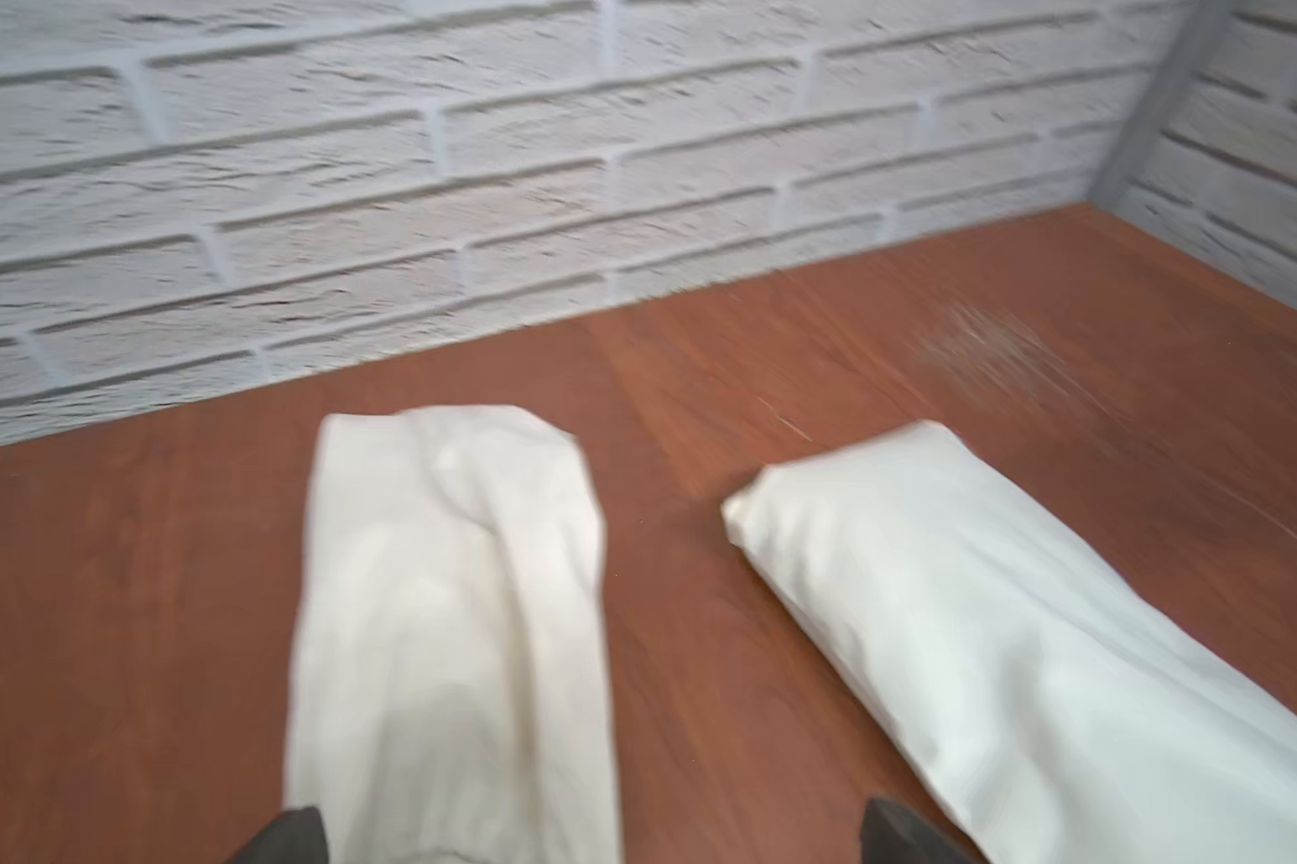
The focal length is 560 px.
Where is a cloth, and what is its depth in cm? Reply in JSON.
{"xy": [449, 756], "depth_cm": 23.7}
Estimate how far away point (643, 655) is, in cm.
32.1
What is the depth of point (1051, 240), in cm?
58.1
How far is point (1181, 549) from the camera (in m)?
0.352
